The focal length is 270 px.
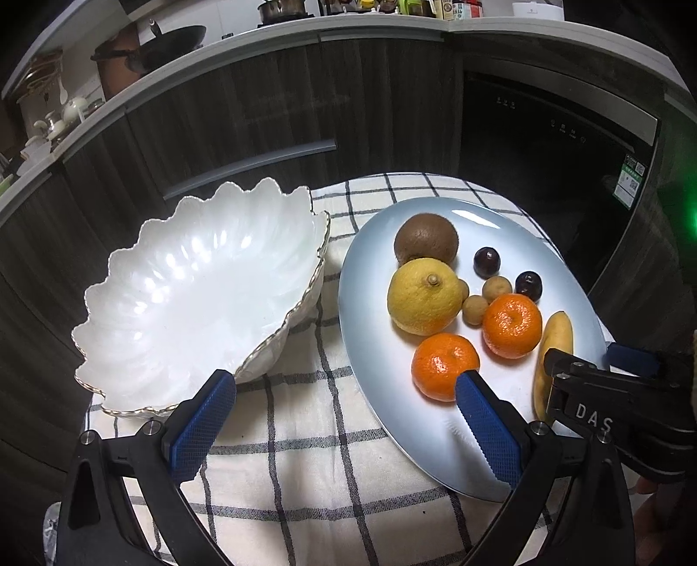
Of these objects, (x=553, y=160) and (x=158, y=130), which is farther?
(x=158, y=130)

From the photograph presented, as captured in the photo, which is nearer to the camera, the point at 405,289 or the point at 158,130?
the point at 405,289

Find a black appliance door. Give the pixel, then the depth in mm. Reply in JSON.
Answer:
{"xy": [544, 144], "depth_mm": 385}

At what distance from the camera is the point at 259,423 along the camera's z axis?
0.179 m

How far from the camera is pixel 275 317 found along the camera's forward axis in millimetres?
230

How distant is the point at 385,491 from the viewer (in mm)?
138

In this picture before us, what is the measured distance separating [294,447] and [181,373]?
12.4 centimetres

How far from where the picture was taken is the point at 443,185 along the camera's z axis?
36.3cm

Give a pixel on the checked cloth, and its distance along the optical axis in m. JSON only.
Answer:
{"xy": [296, 469], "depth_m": 0.153}

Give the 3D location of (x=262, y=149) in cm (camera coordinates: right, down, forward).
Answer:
(-24.6, -43.6, 68.8)

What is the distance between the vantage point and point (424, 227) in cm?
21.9

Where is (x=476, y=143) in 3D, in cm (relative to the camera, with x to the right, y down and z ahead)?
(38.9, -45.2, 63.1)

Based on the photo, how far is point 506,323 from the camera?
164 mm

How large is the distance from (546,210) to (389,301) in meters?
0.539

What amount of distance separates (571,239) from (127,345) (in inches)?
29.77

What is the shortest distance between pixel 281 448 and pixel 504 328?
0.180 m

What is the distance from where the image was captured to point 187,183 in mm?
702

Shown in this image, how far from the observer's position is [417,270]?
172 mm

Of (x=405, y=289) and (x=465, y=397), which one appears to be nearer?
(x=465, y=397)
